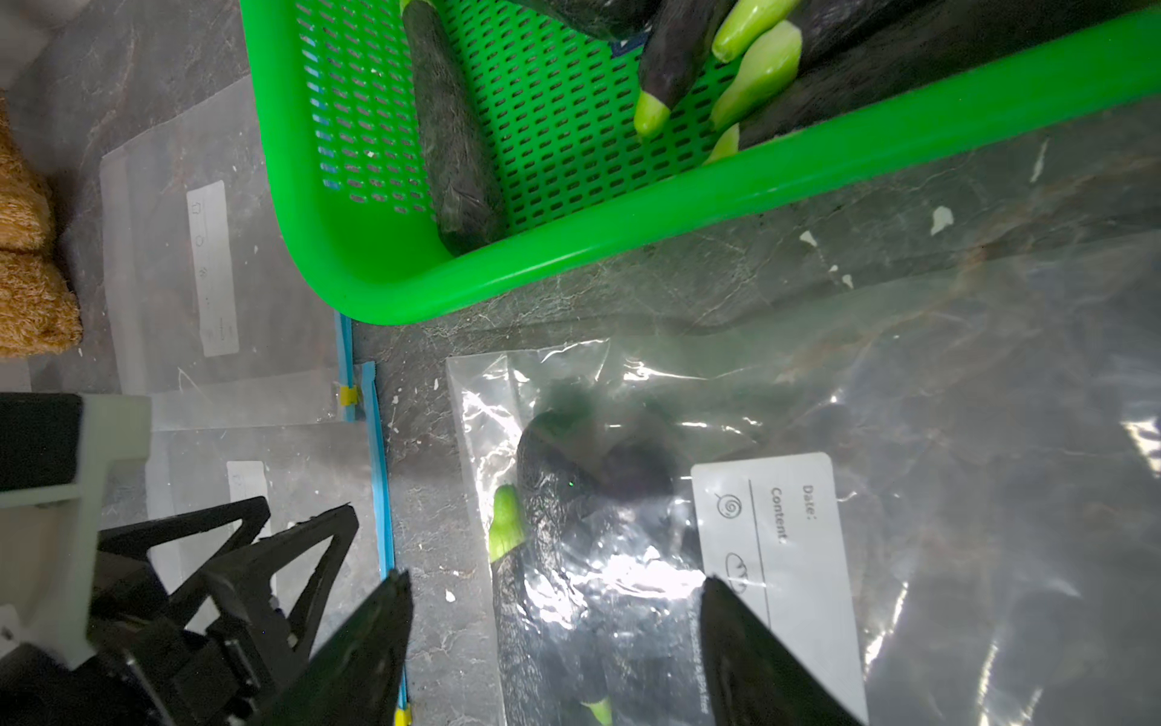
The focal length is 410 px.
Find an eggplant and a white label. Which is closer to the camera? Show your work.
Eggplant: pixel (457, 157), depth ≈ 21.2 cm
White label: pixel (768, 507), depth ≈ 16.6 cm
Compare the depths: 16.6 < 21.2
Closer to the camera: white label
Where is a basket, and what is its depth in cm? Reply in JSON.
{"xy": [328, 137], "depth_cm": 19.0}
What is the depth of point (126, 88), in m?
0.399
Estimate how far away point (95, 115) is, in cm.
42.4
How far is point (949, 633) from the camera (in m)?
0.173
